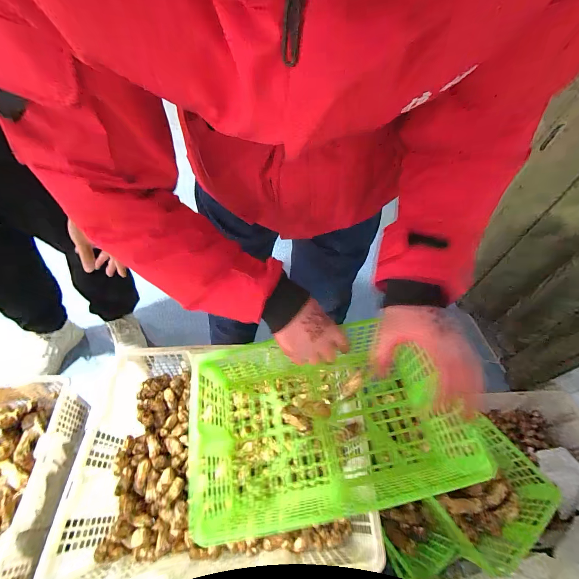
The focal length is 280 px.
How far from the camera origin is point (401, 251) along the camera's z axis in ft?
1.055

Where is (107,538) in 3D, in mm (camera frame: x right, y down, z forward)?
(-309, 422, 478)

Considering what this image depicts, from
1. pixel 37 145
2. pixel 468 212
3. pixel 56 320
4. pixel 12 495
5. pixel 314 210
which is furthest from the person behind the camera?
pixel 56 320

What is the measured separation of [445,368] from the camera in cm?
30.0

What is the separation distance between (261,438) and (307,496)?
10.1 cm

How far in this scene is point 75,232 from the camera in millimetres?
509

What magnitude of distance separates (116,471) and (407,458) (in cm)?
50.7

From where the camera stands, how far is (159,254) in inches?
12.78

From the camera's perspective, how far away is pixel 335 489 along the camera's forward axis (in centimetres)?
39.1

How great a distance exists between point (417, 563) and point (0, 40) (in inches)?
36.78

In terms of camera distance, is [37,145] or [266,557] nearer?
[37,145]

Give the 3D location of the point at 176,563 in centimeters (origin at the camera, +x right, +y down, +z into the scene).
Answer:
(-18.0, 43.5, 44.9)

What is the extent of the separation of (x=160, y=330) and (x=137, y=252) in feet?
2.844

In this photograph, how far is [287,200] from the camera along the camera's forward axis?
1.323 ft

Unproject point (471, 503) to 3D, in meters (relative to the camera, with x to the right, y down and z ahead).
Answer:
(0.359, 0.422, 0.558)

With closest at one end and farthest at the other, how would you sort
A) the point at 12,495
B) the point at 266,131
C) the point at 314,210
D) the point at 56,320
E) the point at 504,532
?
1. the point at 266,131
2. the point at 314,210
3. the point at 504,532
4. the point at 12,495
5. the point at 56,320

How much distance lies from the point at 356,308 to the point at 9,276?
894 mm

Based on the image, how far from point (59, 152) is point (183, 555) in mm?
590

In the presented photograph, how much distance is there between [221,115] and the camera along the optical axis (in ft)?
0.710

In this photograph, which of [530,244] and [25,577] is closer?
[25,577]

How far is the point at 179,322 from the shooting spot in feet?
3.734

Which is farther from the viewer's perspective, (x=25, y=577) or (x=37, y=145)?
(x=25, y=577)

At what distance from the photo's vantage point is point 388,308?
0.341m
